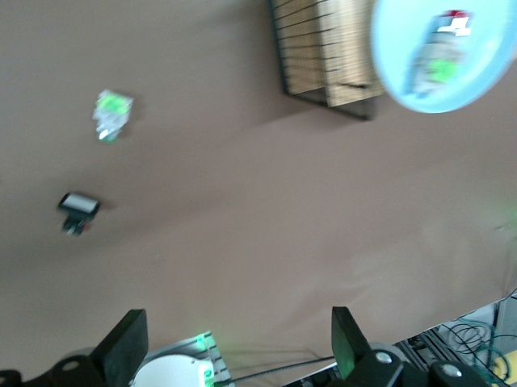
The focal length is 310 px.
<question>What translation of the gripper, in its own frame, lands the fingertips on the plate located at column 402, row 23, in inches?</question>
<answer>Right by 6.3 inches / up by 9.1 inches / forward by 7.4 inches.</answer>
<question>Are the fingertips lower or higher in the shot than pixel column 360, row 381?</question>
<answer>Higher.</answer>
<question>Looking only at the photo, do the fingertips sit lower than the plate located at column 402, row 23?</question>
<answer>Yes.</answer>
